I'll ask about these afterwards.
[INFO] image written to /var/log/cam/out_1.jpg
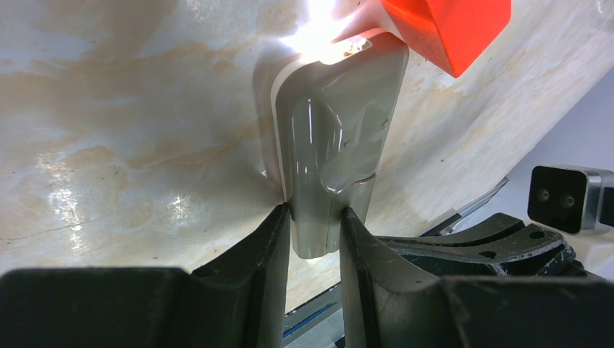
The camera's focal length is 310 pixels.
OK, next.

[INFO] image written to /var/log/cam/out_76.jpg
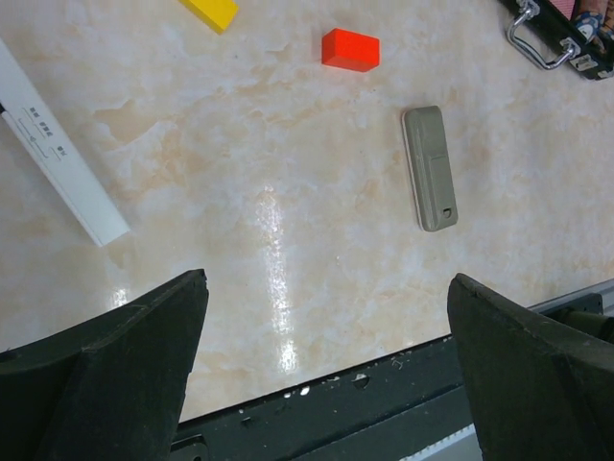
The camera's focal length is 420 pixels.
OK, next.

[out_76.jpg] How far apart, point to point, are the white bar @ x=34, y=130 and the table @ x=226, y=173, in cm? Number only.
13.7

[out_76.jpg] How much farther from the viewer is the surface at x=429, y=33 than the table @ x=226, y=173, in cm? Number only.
10.0

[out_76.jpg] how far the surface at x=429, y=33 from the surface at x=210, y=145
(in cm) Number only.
28.3

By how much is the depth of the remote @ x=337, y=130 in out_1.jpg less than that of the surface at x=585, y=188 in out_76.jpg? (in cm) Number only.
50.5

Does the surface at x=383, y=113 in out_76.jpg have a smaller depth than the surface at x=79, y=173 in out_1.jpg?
nope

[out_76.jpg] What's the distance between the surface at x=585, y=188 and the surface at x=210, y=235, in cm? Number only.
56.9

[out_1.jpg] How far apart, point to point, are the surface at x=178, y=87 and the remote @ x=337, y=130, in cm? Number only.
4.9

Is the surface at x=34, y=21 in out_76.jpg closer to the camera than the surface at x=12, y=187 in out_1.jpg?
nope

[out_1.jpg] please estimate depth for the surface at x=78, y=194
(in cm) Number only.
8.2

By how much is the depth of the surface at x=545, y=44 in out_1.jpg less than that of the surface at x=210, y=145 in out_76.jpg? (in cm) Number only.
12.7

